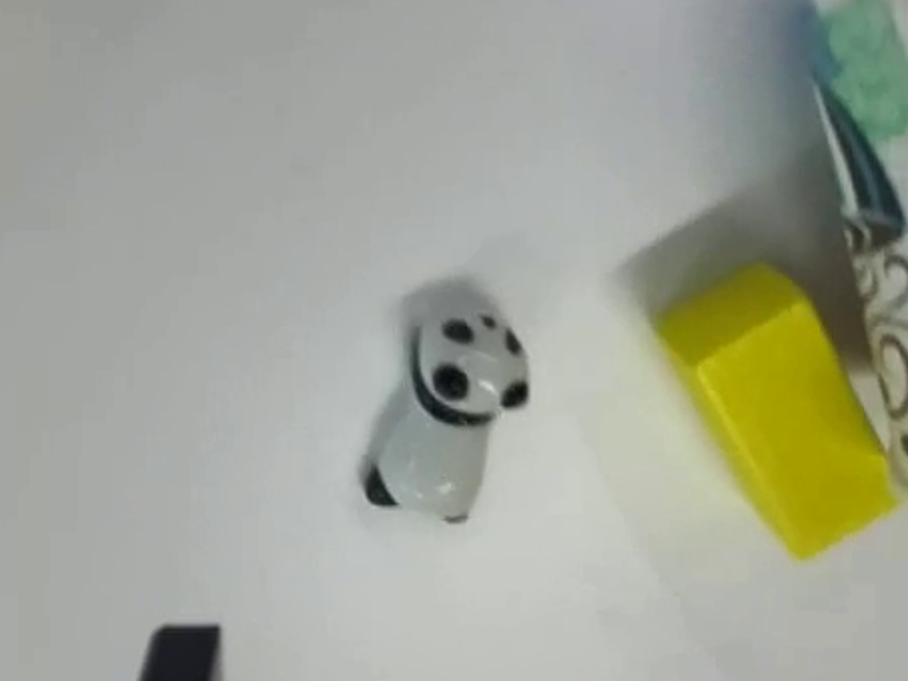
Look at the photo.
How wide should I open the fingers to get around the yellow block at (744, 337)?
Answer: Roughly 1.2 inches.
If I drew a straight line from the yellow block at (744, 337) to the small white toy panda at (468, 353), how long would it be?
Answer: Roughly 2.5 inches.
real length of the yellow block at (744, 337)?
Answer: Roughly 2.6 inches.
